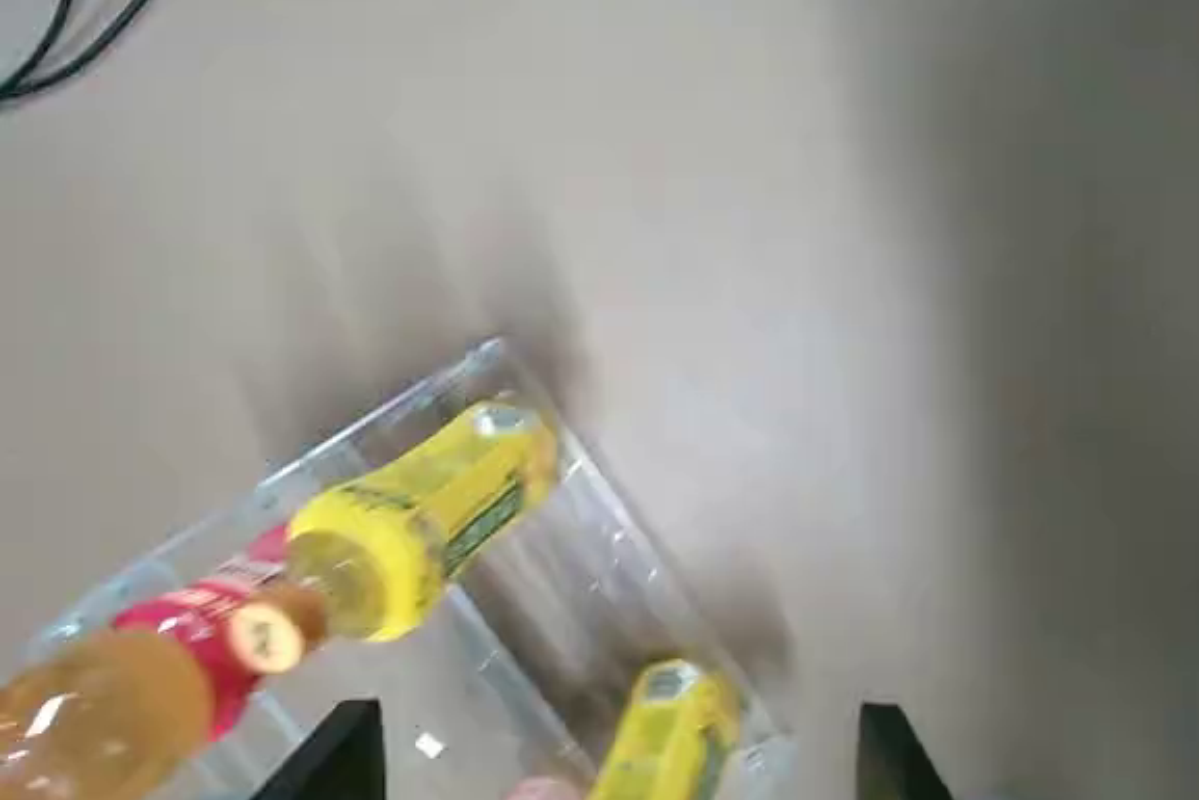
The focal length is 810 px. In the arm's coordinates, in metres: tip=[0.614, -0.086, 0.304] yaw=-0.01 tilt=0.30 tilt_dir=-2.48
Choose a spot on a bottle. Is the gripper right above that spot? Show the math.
Bottle: pixel (98, 722)
Going straight down, the gripper lands at: (794, 379)
Error right in the image ≈ -0.218 m
Error up in the image ≈ -0.082 m
Image right, in the arm's axes = (cos(yaw), sin(yaw)) = (cos(-0.01), sin(-0.01)) = (1.000, -0.010)
Image up, in the arm's axes = (-sin(yaw), cos(yaw)) = (0.010, 1.000)
Move = error right × image right + error up × image up = -0.218 × (1.000, -0.010) + (-0.082) × (0.010, 1.000) = (-0.219, -0.080) m
Target = tip + move = (0.614, -0.086) + (-0.219, -0.080) = (0.395, -0.166) m
Length of the move = √((-0.219)² + (-0.080)²) = 0.233 m
Lined up (within 0.02 m)? 0.233 ≥ 0.02, so no
